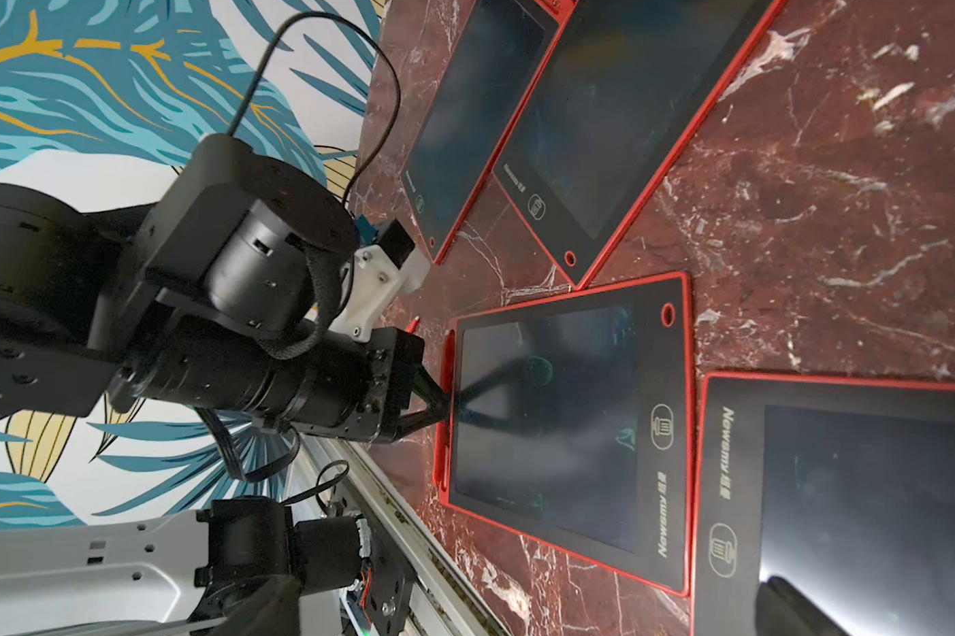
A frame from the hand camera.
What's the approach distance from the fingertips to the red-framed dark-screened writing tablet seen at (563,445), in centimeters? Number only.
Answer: 16.0
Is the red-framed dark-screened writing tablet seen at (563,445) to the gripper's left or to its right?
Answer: right
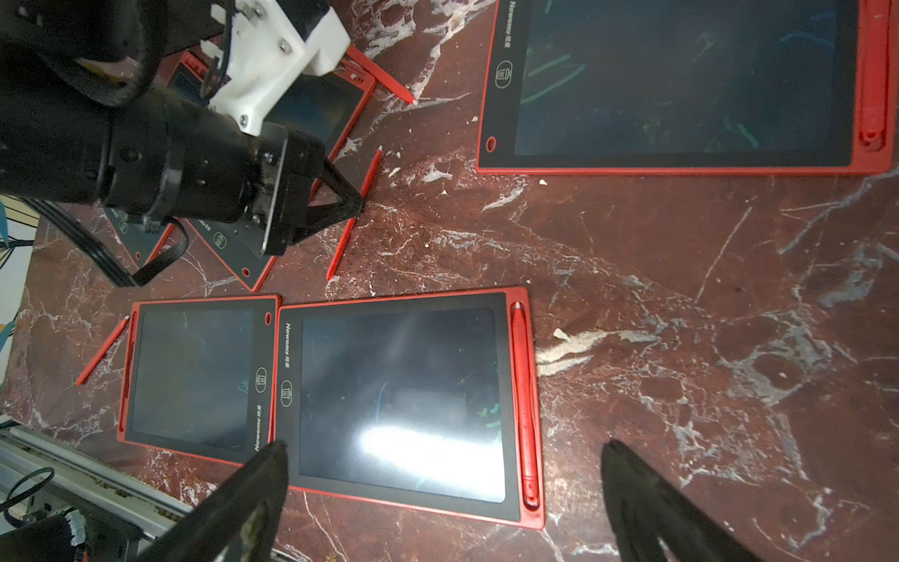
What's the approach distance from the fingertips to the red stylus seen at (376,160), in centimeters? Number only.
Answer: 22.8
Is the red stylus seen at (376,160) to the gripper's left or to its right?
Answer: left
